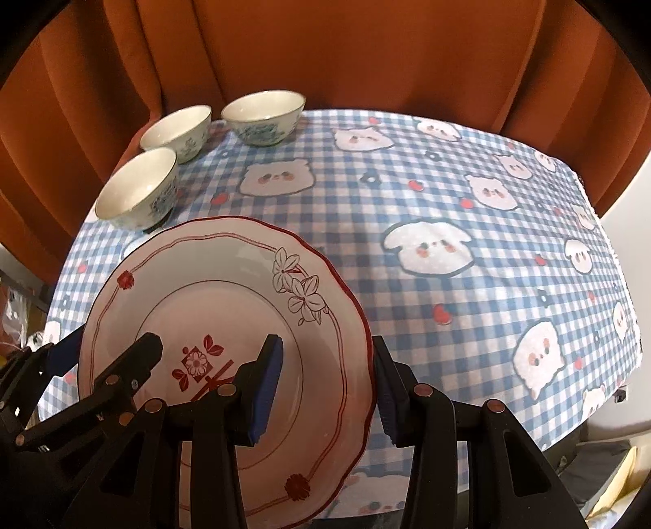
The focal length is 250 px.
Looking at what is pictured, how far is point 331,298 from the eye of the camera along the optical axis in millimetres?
117

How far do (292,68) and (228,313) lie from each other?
432 mm

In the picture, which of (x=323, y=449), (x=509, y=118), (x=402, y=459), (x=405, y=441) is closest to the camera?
(x=405, y=441)

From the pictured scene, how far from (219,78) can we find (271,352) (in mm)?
483

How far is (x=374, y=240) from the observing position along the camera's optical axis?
10.47 inches

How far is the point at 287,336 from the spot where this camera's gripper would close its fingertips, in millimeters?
21

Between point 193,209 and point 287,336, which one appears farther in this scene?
point 193,209

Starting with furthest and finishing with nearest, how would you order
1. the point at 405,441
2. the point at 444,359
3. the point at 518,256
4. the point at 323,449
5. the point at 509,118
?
the point at 509,118
the point at 518,256
the point at 444,359
the point at 323,449
the point at 405,441

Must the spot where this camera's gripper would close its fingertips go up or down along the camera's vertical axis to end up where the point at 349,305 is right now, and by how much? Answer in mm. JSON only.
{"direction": "up", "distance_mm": 25}

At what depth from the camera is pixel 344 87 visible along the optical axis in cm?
36.6

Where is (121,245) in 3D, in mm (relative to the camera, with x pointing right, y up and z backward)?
(-280, 46, -262)

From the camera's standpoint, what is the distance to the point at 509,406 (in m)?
0.179

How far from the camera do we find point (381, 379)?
8.9 cm

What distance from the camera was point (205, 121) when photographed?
0.286 m

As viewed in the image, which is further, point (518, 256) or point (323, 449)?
point (518, 256)

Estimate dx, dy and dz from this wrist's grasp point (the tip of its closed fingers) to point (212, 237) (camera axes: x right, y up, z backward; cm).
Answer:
(-6.6, 6.1, -0.7)

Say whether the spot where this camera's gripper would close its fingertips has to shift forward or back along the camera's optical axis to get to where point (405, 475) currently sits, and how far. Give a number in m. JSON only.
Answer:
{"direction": "forward", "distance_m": 0.028}

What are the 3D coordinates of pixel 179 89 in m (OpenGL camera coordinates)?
(-0.264, 0.347, -0.303)

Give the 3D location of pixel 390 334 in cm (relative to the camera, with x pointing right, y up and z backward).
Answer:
(6.1, -5.0, -21.8)

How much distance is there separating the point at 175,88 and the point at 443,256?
520mm

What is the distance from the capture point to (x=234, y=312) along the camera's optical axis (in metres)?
0.140

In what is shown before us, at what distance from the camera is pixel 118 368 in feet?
0.253

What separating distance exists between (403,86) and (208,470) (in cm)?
55.1

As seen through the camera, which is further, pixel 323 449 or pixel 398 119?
pixel 398 119

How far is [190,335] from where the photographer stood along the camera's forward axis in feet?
0.455

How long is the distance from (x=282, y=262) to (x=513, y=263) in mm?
299

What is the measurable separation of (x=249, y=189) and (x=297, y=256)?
0.221m
